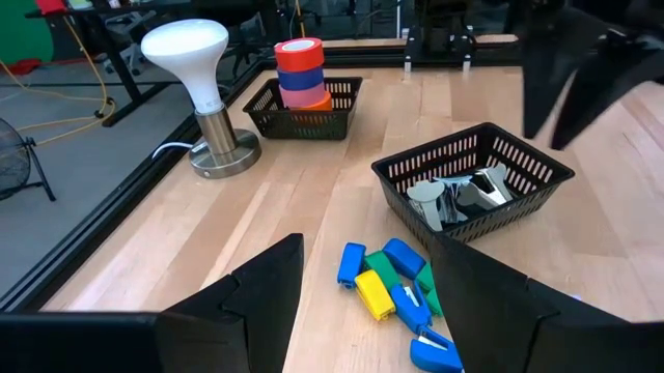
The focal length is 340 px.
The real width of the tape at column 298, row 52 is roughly 6.0 cm.
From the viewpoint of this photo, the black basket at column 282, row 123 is 48.4 cm away.
